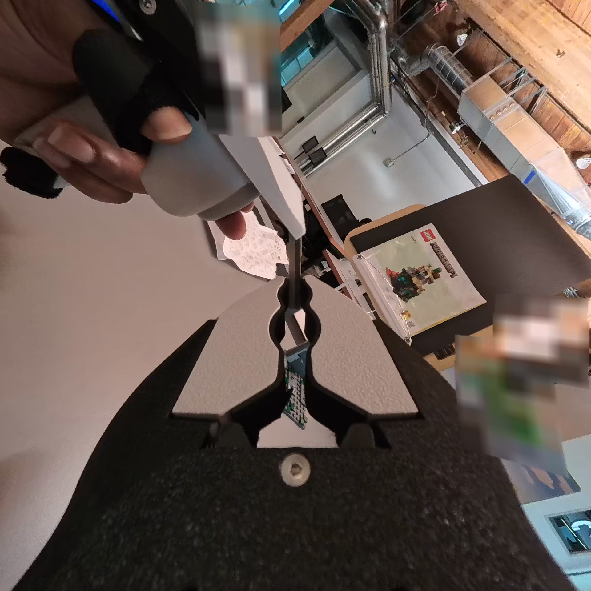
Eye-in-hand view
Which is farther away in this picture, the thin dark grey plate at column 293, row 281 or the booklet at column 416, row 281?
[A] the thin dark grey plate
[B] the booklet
B
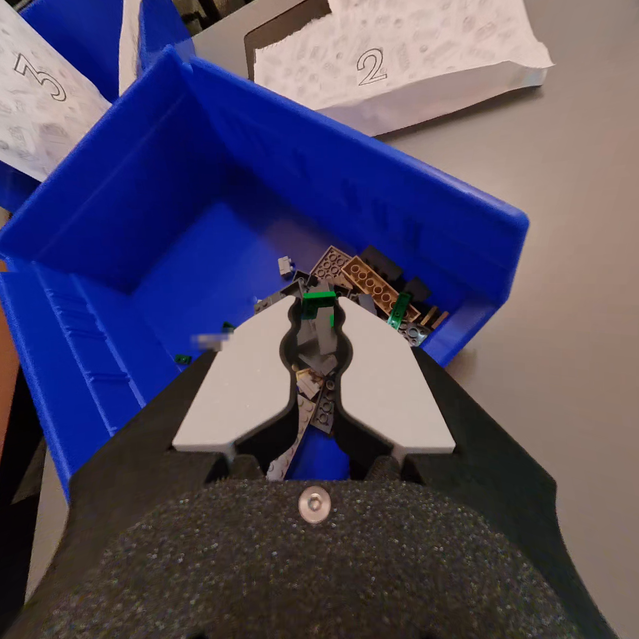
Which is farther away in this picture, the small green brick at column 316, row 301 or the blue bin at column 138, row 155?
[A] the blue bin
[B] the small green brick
A
